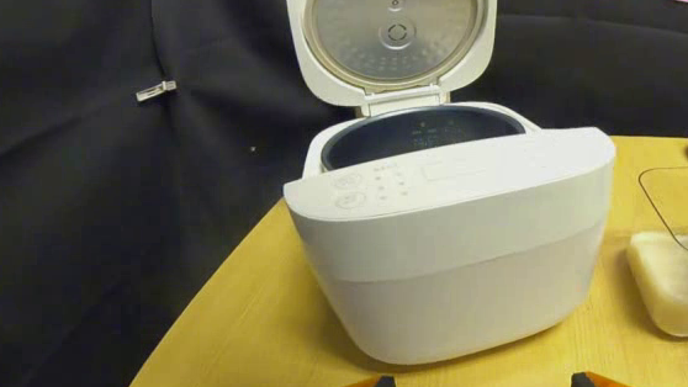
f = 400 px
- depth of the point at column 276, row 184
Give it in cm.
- 96.9 cm
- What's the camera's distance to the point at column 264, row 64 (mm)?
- 835 mm
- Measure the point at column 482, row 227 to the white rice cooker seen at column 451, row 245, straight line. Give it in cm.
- 2.2 cm
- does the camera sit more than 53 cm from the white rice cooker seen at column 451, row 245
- no
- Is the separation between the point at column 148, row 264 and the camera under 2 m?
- yes
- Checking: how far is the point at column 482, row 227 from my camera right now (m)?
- 0.213 m
